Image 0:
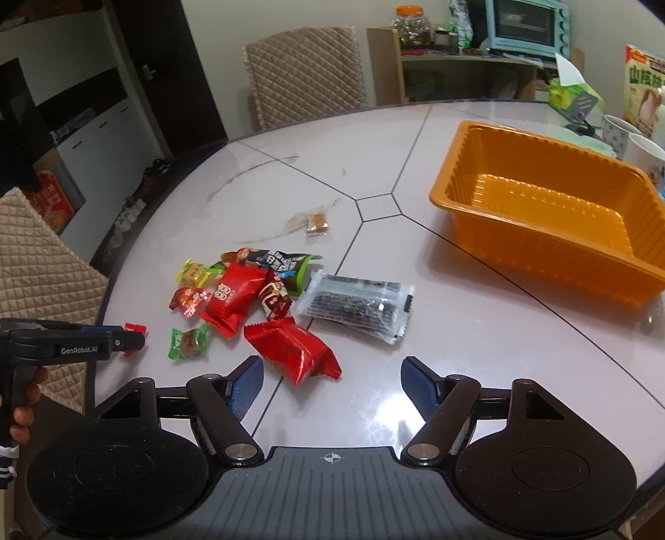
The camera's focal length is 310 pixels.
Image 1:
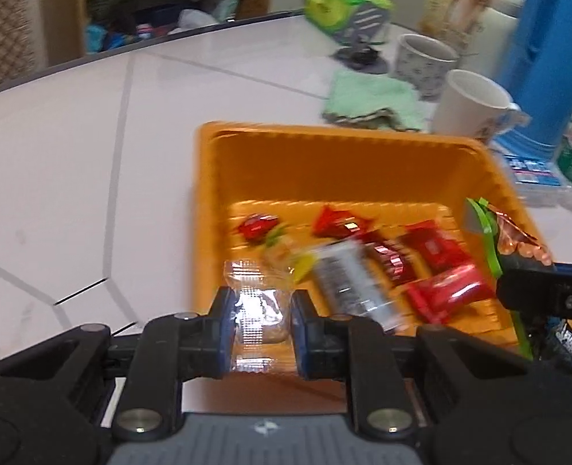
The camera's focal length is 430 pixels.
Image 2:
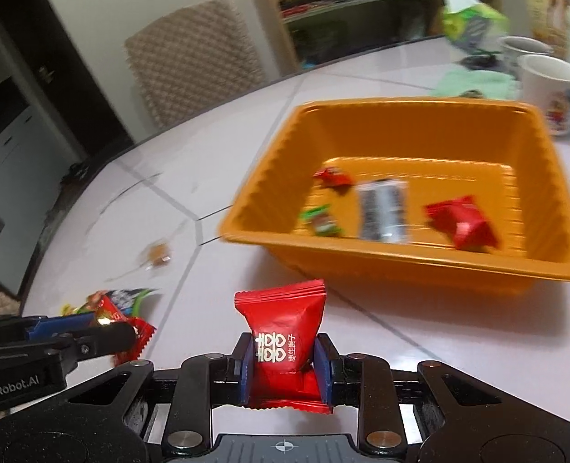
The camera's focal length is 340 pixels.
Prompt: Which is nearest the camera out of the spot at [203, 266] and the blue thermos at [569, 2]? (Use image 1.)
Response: spot at [203, 266]

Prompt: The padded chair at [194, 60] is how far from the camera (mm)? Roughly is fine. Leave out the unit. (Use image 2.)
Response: 1075

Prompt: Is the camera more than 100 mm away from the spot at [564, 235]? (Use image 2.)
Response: Yes.

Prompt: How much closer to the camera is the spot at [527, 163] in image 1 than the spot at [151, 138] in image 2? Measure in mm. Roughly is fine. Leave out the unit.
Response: 202

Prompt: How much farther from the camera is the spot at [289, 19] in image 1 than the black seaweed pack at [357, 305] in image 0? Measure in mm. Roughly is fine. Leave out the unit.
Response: 467

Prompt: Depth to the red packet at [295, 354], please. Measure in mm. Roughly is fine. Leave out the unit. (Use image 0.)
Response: 203

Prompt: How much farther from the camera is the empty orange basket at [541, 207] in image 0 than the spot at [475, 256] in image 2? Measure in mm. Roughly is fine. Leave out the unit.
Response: 117

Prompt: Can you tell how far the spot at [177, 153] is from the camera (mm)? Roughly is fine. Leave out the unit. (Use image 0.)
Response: 2702

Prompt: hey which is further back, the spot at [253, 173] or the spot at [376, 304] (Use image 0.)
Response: spot at [253, 173]

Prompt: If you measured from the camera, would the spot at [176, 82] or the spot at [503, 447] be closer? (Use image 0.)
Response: spot at [503, 447]

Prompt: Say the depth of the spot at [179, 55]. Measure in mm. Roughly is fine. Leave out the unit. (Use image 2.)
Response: 1053

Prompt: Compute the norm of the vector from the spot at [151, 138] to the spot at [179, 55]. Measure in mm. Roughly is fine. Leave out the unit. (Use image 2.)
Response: 600

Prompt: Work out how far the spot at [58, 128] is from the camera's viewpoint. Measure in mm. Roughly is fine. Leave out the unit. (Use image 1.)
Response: 403

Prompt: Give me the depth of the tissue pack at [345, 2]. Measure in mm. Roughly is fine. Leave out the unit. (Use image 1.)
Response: 607

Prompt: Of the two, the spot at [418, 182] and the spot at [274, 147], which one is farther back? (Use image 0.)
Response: spot at [274, 147]

